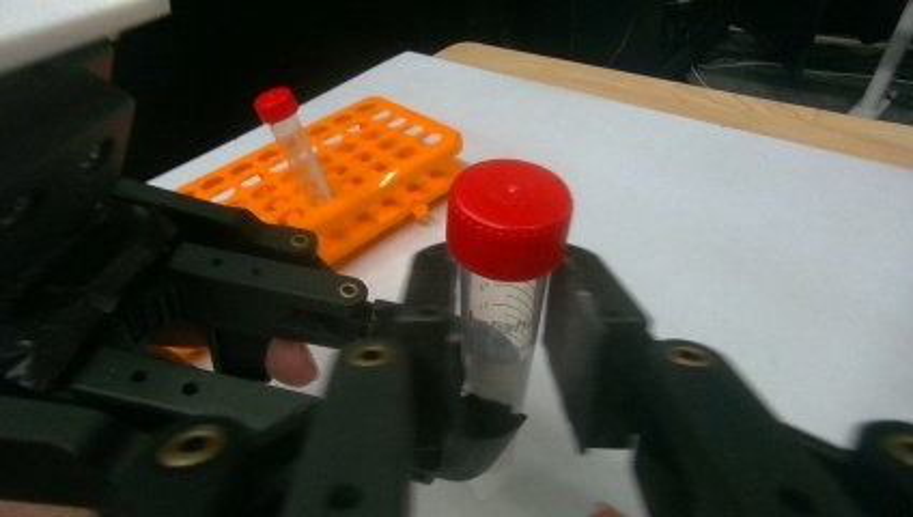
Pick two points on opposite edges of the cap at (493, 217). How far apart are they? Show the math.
Actual size ≈ 1.9 cm
Edges: (449, 211), (566, 228)
Size in the image = sqrt((566 - 449)^2 + (228 - 211)^2) = 118 px
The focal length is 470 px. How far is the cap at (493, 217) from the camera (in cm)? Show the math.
Depth = focal length * actual size / size in the image = 470 * 1.9 / 118 = 7.6 cm
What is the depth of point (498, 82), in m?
0.493
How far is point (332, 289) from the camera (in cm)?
11.8
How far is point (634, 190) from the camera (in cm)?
33.2
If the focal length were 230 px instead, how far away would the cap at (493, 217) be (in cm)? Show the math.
Depth = focal length * actual size / size in the image = 230 * 1.9 / 118 = 3.7 cm
